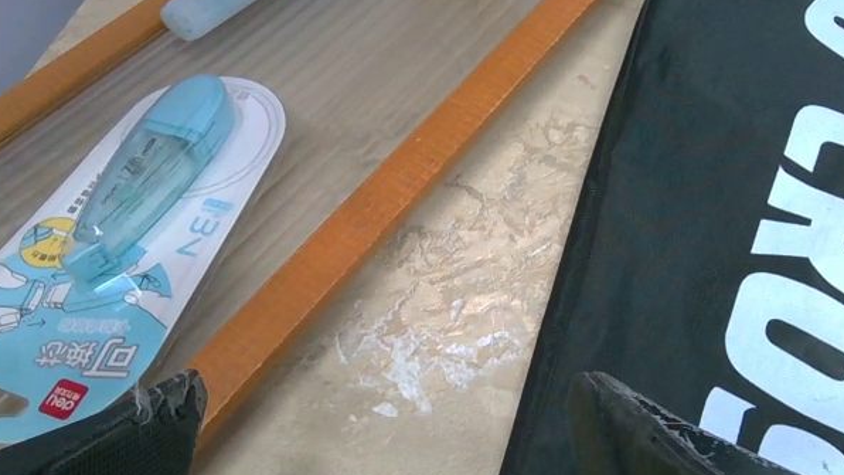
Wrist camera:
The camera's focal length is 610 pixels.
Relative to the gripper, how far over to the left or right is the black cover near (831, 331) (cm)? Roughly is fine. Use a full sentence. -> The side offset from the fingertips to the black cover near (831, 331) works out to 14 cm right.
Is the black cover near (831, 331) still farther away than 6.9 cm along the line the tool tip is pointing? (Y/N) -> N
